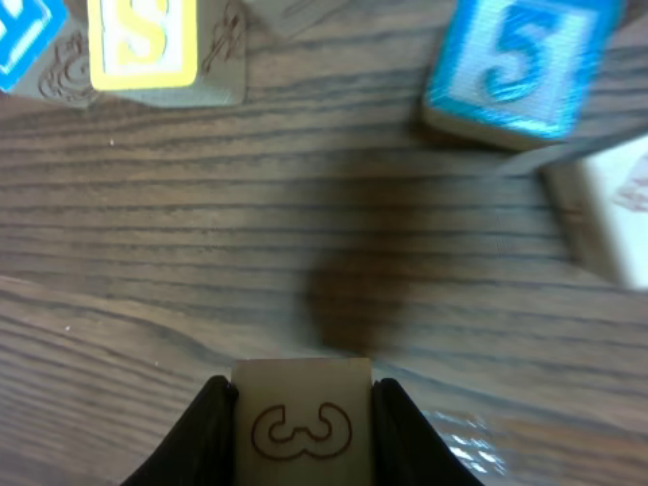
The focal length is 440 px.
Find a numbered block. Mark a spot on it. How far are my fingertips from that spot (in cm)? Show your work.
Where the fingertips would meet: pixel (317, 402), depth: about 9.5 cm
Numbered block: pixel (519, 60), depth: about 9.0 cm
Forward = object depth - fingertip depth = 9.0 - 9.5 = -0.5 cm
Right of the fingertips: about 4.2 cm
Down from the fingertips: about -7.2 cm
Distance = sqrt(forward^2 + right^2 + down^2) = sqrt((-0.5)^2 + 4.2^2 + (-7.2)^2) = 8.4 cm
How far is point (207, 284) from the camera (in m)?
0.146
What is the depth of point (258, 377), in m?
0.086
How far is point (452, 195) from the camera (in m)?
0.125
